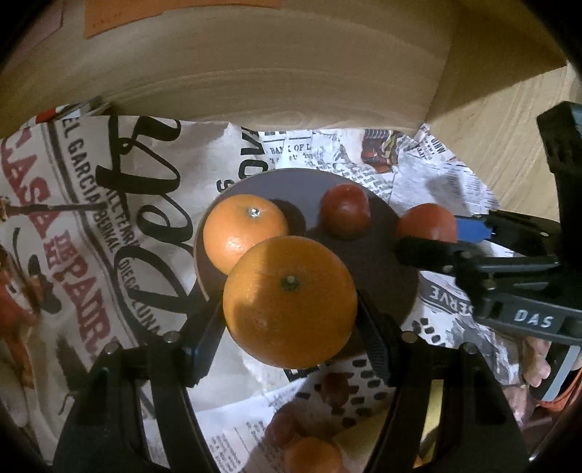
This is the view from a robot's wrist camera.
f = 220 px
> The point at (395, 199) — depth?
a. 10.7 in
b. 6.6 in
a
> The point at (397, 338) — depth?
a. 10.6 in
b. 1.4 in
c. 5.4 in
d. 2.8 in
d
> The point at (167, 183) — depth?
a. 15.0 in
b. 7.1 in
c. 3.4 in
b
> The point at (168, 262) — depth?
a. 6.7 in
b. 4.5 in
a
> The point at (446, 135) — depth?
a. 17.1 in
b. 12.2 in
b
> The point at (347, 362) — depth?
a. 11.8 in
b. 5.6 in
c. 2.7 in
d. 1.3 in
b
